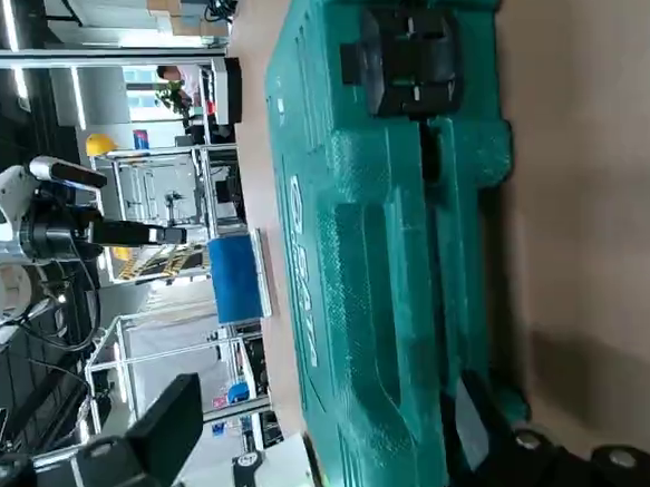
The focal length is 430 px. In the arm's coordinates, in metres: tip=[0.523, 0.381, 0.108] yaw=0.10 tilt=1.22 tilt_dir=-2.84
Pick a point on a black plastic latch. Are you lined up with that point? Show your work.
Black plastic latch: pixel (405, 59)
Going straight down, the gripper lands at: (564, 316)
Gap right in the picture ≈ -0.050 m
Gap up in the picture ≈ 0.110 m
Picture right, in the arm's axes = (cos(yaw), sin(yaw)) = (cos(0.10), sin(0.10)) = (0.995, 0.100)
Picture up, in the arm's axes = (-sin(yaw), cos(yaw)) = (-0.100, 0.995)
Move = gap right × picture right + gap up × picture up = -0.050 × (0.995, 0.100) + 0.110 × (-0.100, 0.995) = (-0.061, 0.104) m
Target = tip + move = (0.523, 0.381) + (-0.061, 0.104) = (0.462, 0.485) m
Length of the move = √((-0.061)² + 0.104²) = 0.121 m
Lined up (within 0.02 m)? 0.121 ≥ 0.02, so no
